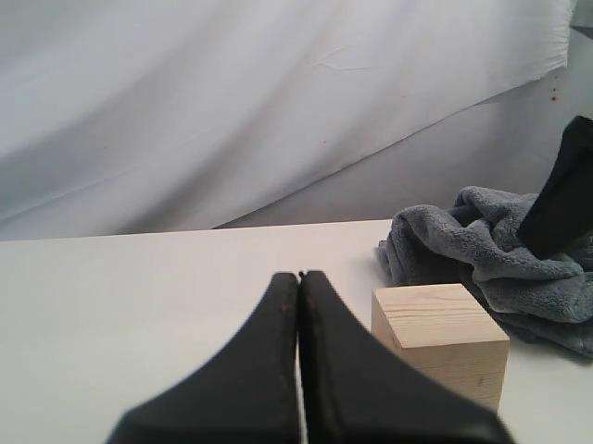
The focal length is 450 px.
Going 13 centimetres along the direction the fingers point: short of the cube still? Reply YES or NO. NO
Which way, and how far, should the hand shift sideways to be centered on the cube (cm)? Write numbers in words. Eight centimetres right
